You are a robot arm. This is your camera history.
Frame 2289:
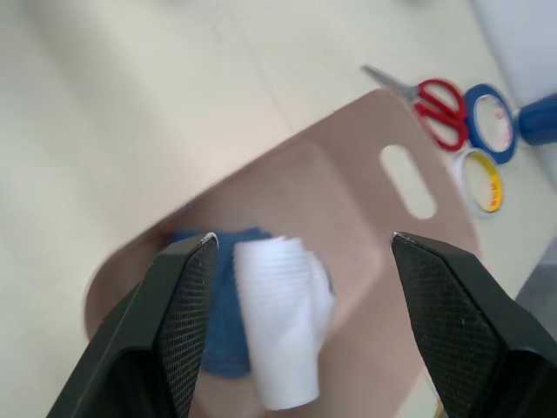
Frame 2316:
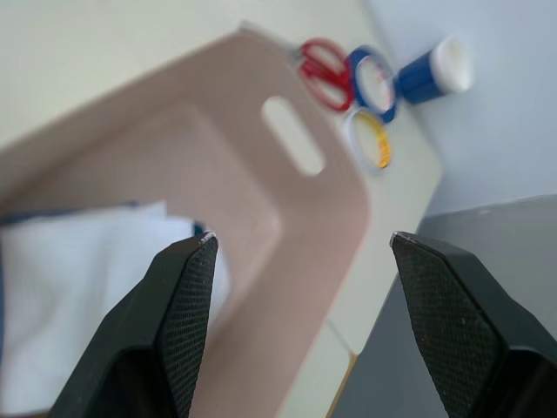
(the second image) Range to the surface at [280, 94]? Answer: Depth: 25.3 centimetres.
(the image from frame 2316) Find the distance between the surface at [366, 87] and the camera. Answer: About 49.1 centimetres.
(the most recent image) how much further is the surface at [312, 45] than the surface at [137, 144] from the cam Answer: The surface at [312, 45] is farther by 17.5 centimetres.
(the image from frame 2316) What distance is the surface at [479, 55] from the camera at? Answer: Around 50.9 centimetres.
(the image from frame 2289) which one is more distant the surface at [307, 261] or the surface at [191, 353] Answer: It would be the surface at [307, 261].
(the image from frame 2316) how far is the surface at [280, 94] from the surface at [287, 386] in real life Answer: It comes to 19.2 centimetres.
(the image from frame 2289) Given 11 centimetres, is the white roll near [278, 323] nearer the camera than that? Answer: No.
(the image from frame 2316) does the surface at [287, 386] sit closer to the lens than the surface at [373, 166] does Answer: Yes.
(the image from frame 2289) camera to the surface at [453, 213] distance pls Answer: Somewhere near 26.8 centimetres.
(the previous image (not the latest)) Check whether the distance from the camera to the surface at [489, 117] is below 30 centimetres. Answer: No.
